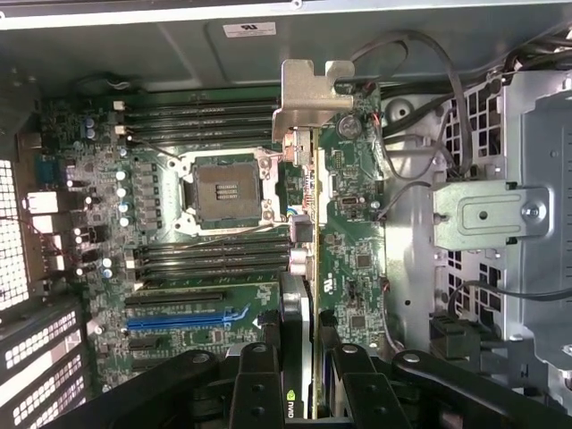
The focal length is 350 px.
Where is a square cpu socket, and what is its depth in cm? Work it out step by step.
Location: (227, 189)
Endpoints: (193, 193), (259, 189)
Apparent span = sqrt((259 - 193)^2 + (193 - 189)^2) = 66 px
Actual span ≈ 6.0 cm
Depth = focal length * actual span / apparent span = 350 * 6.0 / 66 = 31.8 cm
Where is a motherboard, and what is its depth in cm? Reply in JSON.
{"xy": [188, 222], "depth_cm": 32.0}
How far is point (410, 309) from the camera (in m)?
0.351
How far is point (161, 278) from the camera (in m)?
0.319
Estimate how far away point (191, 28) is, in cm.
20.0
